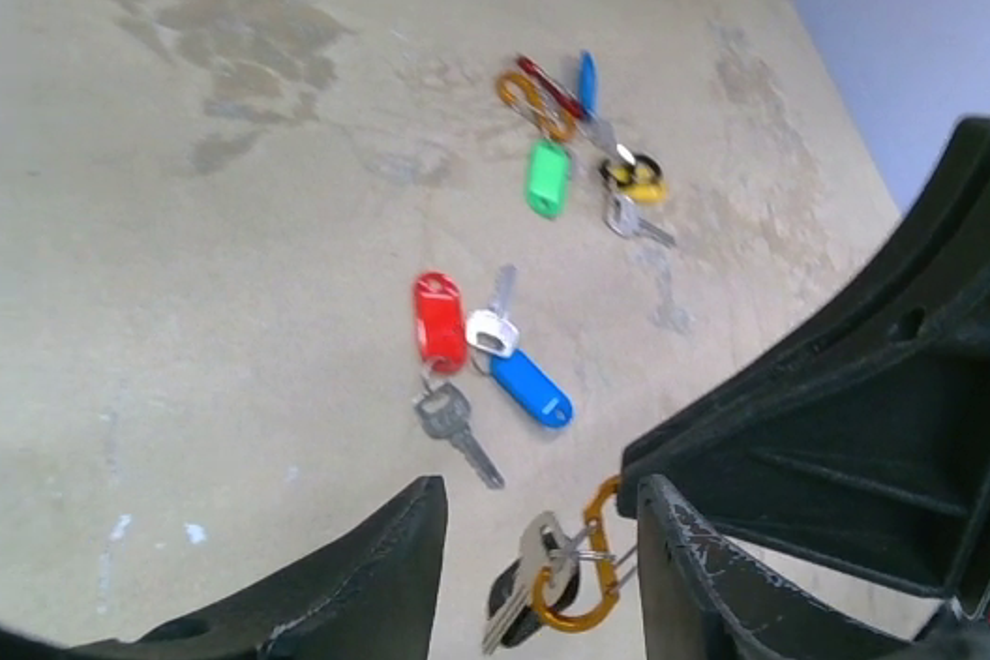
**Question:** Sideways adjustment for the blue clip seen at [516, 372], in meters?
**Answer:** 0.021 to the left

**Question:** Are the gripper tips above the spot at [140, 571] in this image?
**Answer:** yes

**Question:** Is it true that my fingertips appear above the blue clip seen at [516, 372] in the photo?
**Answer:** no

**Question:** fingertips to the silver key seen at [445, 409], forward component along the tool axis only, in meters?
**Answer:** 0.118

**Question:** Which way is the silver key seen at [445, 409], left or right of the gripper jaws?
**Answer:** left

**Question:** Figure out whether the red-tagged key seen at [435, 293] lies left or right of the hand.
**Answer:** left

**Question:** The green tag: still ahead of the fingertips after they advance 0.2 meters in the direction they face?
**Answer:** yes

